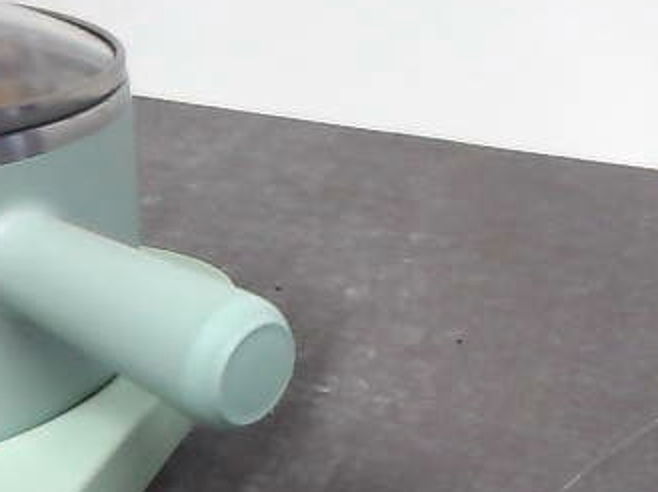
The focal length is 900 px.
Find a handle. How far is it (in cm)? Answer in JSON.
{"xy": [165, 319], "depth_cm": 19.9}
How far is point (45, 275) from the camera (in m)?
0.222
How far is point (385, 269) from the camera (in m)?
0.510
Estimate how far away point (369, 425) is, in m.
0.378
